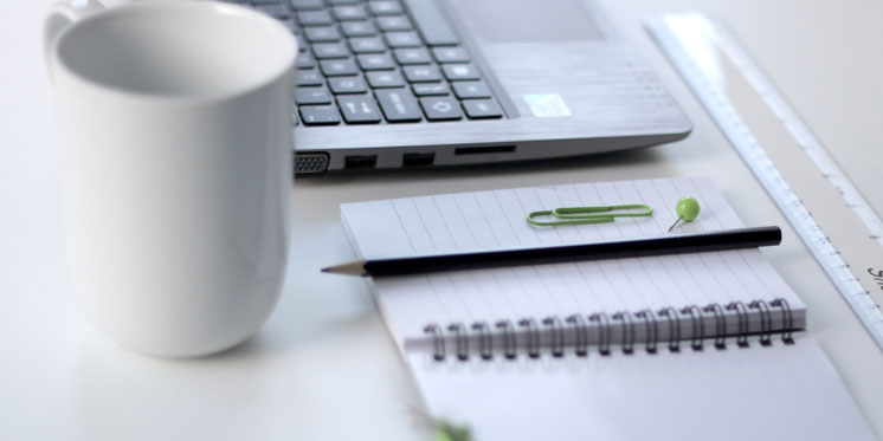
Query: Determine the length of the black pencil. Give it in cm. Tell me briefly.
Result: The longest visible dimension of the black pencil is 17.1 cm.
